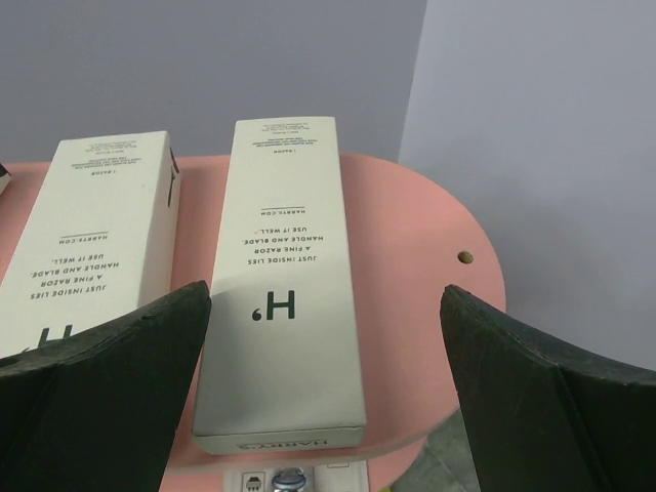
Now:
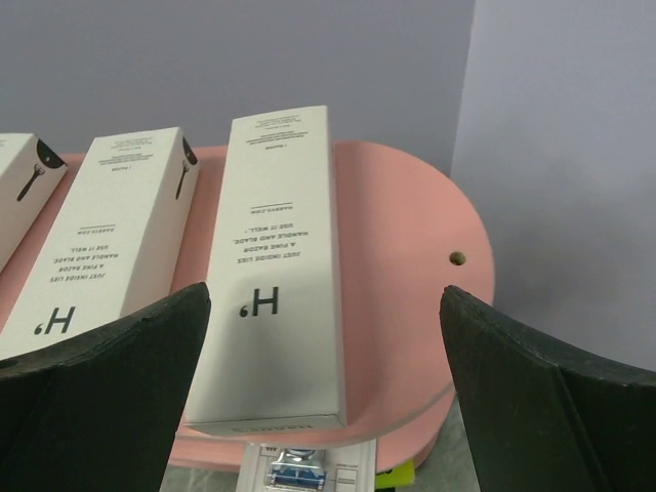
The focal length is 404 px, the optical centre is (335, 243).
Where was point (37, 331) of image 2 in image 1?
hidden
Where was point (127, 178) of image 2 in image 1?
[113, 183]
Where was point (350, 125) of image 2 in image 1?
hidden
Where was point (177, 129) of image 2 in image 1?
[165, 133]
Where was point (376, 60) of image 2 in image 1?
[329, 88]
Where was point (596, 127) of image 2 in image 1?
[540, 148]
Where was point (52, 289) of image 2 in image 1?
[36, 307]
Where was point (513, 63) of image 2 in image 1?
[458, 94]
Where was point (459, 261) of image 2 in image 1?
[467, 260]
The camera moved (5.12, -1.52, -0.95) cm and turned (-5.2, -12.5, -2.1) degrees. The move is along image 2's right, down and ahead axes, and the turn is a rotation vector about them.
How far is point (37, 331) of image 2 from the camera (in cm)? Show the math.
In image 1: hidden, so can't triangulate
Estimated depth ≈ 17.2 cm
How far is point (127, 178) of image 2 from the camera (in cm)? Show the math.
In image 1: (113, 183)
Lens distortion: small
Without the rotation = (113, 183) rotated by (5.2, 12.5, 2.1) degrees = (217, 146)
Shift in x = 217 - 127 = 90 px
Pixels from centre = 217 - 335 = -118 px
Depth = (focal length · move right - pixels from centre · move ahead) / shift = (404 · 5.12 - (-118) · (-0.95)) / 90 = (2068.48 - 112.1) / 90 = 1956.38 / 90 = 21.7 cm
